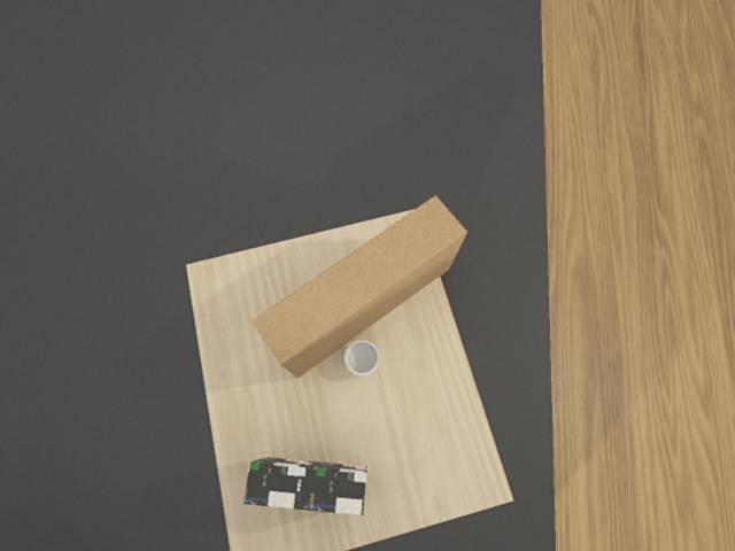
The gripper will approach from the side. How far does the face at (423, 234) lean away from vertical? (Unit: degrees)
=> 90°
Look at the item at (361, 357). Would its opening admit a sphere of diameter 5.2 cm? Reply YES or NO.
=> NO
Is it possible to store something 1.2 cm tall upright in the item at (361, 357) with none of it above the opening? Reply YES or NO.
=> YES
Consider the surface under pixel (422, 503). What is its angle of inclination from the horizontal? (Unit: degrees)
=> 0°
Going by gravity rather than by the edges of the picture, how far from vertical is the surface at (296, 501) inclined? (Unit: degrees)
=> 90°
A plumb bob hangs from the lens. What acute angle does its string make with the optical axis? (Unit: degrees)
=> 18°
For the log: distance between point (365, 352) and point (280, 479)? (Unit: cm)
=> 16.5 cm
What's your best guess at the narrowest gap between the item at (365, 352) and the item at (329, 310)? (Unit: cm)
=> 0.7 cm
